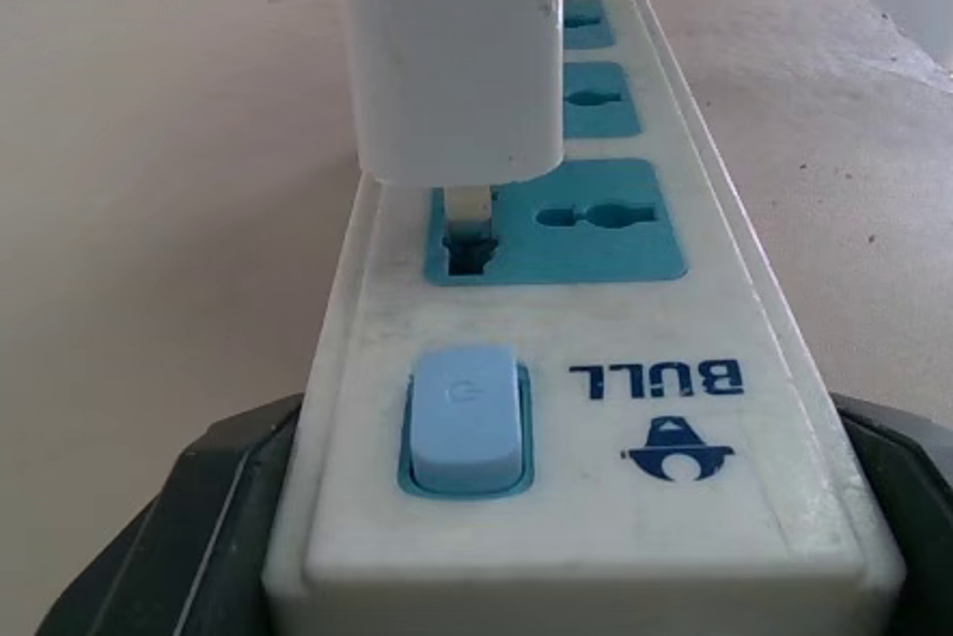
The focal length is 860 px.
As the crow flies, the charger at (443, 14) to the blue switch at (468, 423) is 0.041 m.
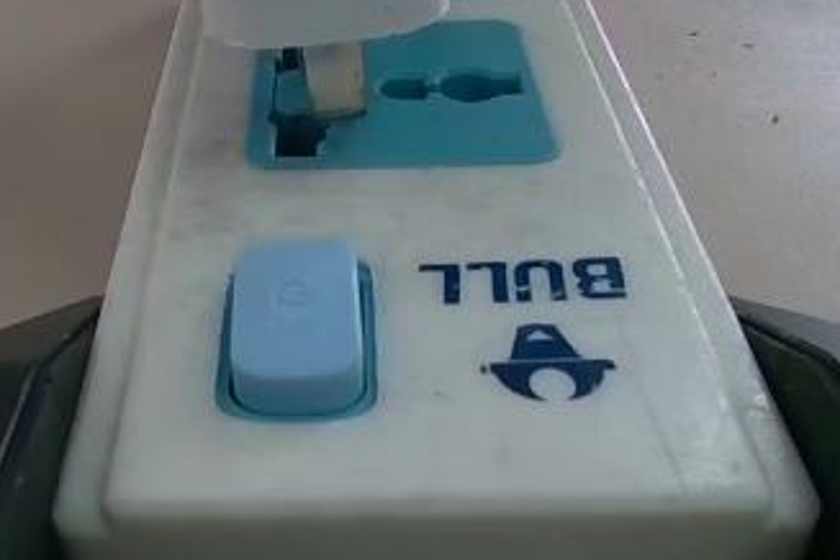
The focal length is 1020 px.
As the crow flies, the socket at (402, 114) to the blue switch at (299, 332) is 0.041 m.
